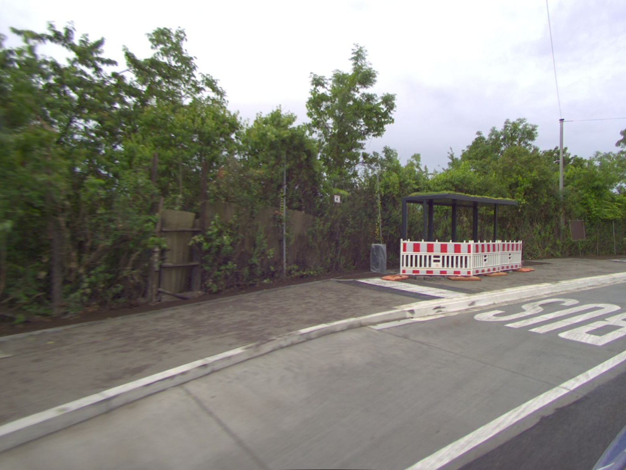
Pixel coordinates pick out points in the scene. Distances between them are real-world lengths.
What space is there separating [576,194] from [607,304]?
676 inches

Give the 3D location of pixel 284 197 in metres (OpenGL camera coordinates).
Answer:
(-0.70, 0.89, -9.75)

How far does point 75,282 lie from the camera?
607cm

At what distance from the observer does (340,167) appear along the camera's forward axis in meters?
14.9

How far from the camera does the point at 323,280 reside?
33.2ft

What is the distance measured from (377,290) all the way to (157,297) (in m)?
4.59

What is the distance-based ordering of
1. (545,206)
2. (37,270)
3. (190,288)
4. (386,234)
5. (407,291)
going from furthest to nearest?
(545,206)
(386,234)
(407,291)
(190,288)
(37,270)

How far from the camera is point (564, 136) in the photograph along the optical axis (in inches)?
894

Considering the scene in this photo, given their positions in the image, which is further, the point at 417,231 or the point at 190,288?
the point at 417,231

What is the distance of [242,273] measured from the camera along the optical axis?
8.61 meters

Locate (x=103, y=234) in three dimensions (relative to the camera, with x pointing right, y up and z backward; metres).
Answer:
(-3.11, 0.02, -5.92)

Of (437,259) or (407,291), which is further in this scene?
(437,259)

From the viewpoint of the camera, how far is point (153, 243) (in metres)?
6.55

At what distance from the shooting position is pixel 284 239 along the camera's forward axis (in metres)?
9.68

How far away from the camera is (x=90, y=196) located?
5.85 meters

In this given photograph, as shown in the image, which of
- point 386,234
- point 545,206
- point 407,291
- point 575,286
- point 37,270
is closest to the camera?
point 37,270

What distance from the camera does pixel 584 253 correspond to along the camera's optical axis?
2374 cm

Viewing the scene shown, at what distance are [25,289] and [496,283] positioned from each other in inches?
390

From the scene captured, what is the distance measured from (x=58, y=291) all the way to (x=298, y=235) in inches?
224

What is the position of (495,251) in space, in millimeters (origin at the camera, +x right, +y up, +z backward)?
(5802, -507, -12134)

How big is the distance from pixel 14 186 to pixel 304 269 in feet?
21.7

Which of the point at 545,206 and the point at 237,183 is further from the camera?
the point at 545,206

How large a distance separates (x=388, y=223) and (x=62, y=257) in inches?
429
